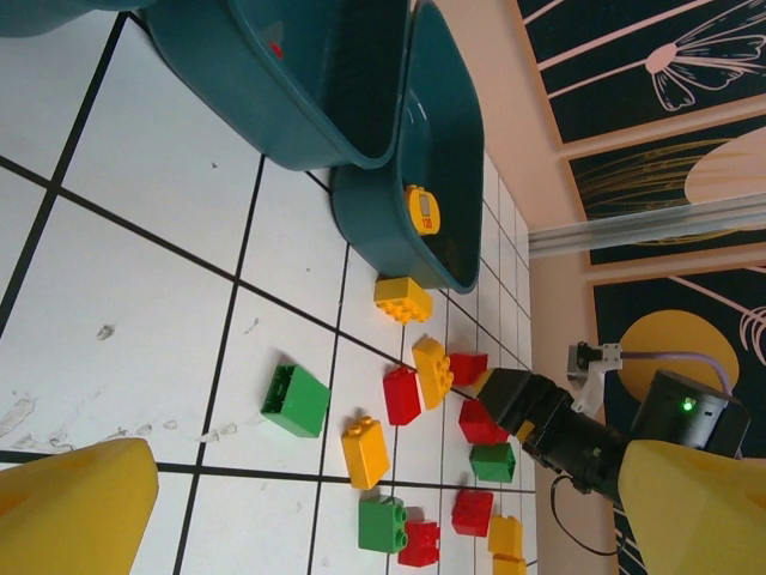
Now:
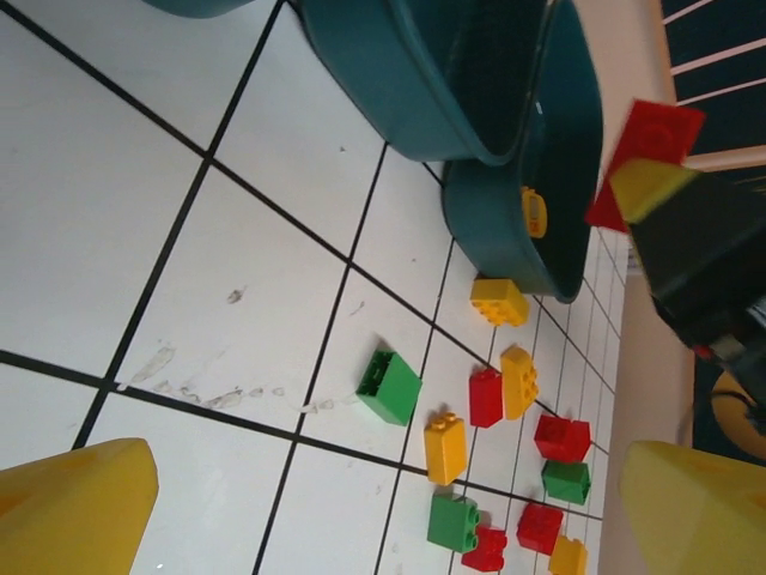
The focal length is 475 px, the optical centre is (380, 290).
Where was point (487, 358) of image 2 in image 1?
[399, 357]
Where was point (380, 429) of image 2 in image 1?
[292, 445]
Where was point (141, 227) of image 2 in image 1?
out of view
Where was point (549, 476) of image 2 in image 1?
[477, 460]
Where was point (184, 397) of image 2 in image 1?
[55, 449]
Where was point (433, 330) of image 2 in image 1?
[338, 336]
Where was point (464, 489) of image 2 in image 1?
[392, 489]
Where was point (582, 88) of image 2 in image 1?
[458, 86]
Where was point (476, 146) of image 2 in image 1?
[351, 152]
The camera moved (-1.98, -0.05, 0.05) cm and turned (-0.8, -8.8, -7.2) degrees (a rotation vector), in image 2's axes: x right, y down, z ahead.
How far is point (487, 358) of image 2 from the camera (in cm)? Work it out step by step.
In image 1: (399, 357)
Lens distortion: small
Corrected for the turn = (399, 357) rotated by (0.8, 8.8, 7.2) degrees = (464, 358)
Shift in x = 464 - 487 = -23 px
Pixels from centre = 464 - 380 = 84 px
Depth = (focal length × move right - pixels from centre × move ahead) / shift = (475 × (-1.98) - 84 × 0.05) / (-23) = (-940.5 - 4.2) / (-23) = -944.7 / (-23) = 41.1 cm
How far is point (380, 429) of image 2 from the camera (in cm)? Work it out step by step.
In image 1: (292, 445)
Lens distortion: small
Corrected for the turn = (292, 445) rotated by (0.8, 8.8, 7.2) degrees = (348, 427)
Shift in x = 348 - 380 = -32 px
Pixels from centre = 348 - 380 = -32 px
Depth = (focal length × move right - pixels from centre × move ahead) / shift = (475 × (-1.98) - (-32) × 0.05) / (-32) = (-940.5 - (-1.6)) / (-32) = -938.9 / (-32) = 29.3 cm
